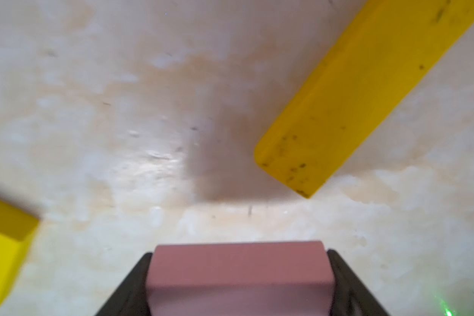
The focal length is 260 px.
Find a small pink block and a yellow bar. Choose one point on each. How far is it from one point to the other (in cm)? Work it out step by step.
Small pink block: pixel (221, 289), depth ≈ 8.1 cm
Yellow bar: pixel (426, 3), depth ≈ 8.6 cm
Difference across the image ≈ 11.1 cm
Depth difference = 8.6 - 8.1 = 0.5 cm
Distance = √(difference across the image² + depth difference²) = √(11.1² + 0.5²) = 11.1 cm
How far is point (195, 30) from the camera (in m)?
0.102
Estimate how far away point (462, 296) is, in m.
0.153
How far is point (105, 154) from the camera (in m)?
0.120
